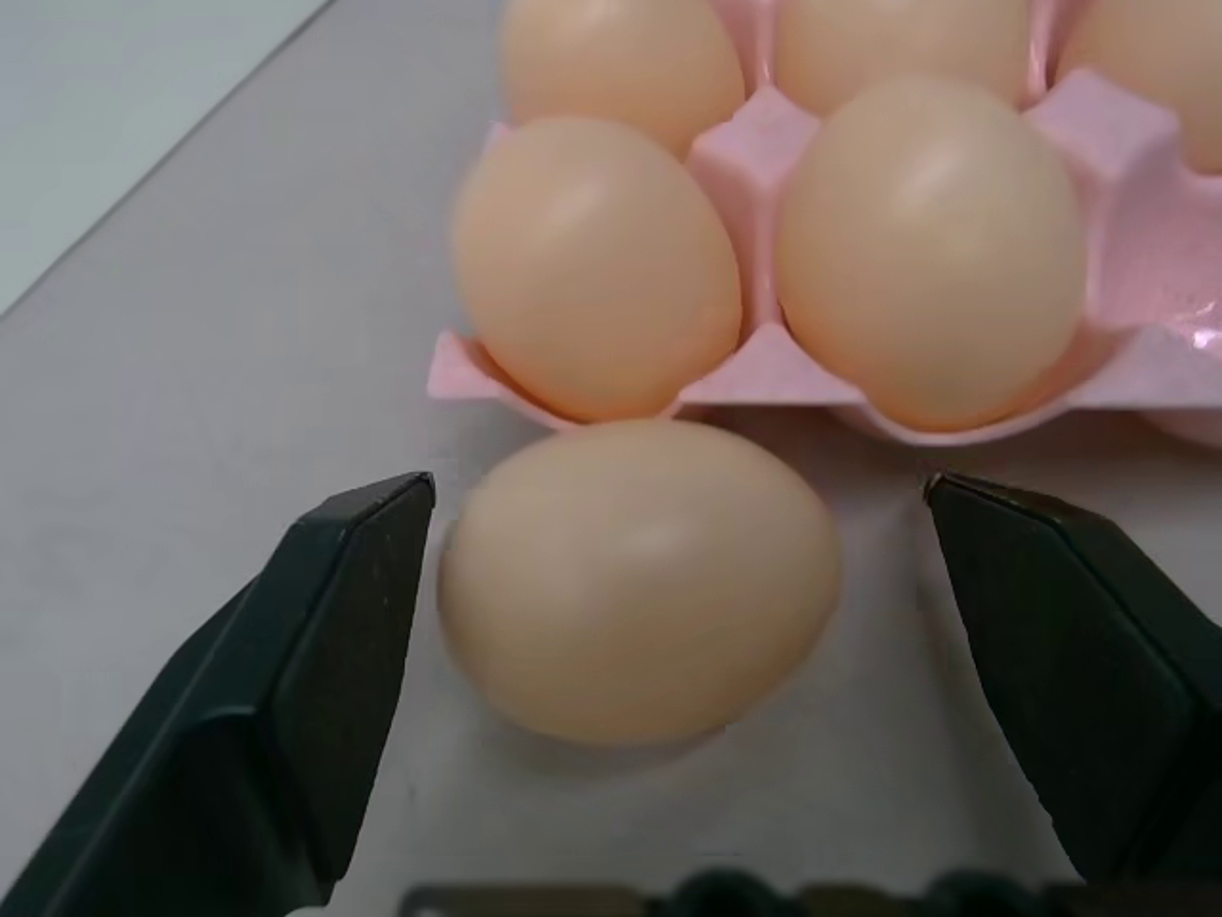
| gripper opening for the egg at 638,577 | 4.5 cm |
